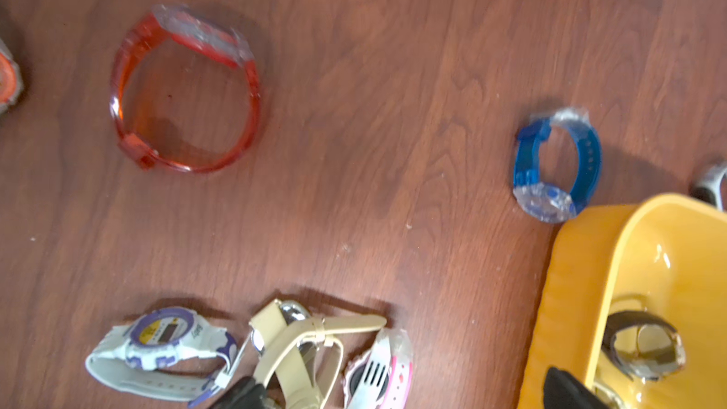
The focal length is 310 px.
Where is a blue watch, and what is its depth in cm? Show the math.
Position in the image: (552, 205)
Edges: (552, 222), (563, 109)
Size in the image = sqrt((563 - 552)^2 + (222 - 109)^2) = 114 px
True size: about 7.8 cm
Distance from the camera = focal length * true size / size in the image = 310 * 7.8 / 114 = 21.2 cm
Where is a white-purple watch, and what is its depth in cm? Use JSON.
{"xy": [172, 334], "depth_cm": 15.7}
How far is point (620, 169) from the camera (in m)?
0.27
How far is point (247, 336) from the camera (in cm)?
18.6
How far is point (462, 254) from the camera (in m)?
0.23
